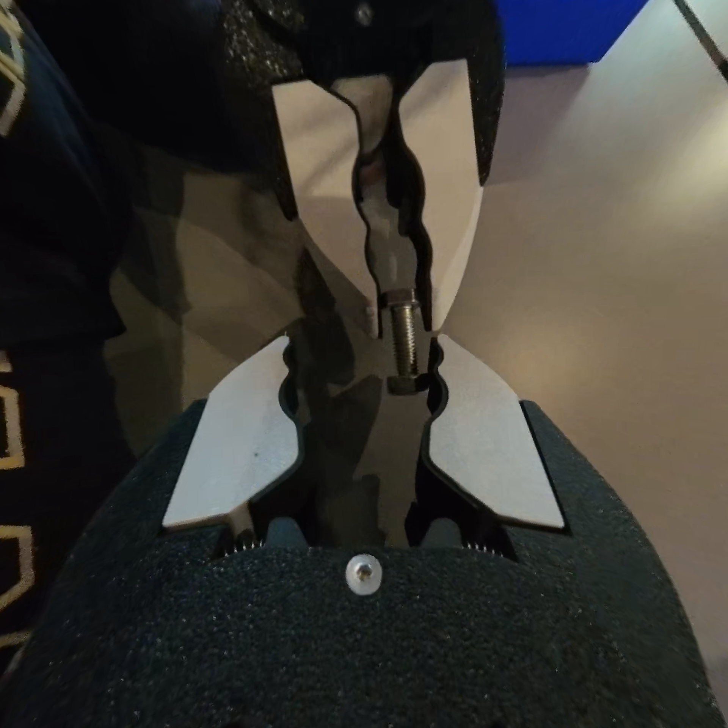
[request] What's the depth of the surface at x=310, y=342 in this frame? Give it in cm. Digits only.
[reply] 17
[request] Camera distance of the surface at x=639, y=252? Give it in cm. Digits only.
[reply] 23
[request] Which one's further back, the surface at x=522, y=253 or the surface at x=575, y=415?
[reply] surface at x=522, y=253
